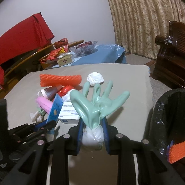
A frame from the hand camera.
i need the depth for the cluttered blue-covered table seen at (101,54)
around 63.7 cm
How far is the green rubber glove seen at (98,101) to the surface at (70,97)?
around 4.5 cm
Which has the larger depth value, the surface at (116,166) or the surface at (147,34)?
the surface at (147,34)
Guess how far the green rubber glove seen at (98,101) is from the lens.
around 14.0 cm
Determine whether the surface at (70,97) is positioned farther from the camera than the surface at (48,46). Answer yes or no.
no
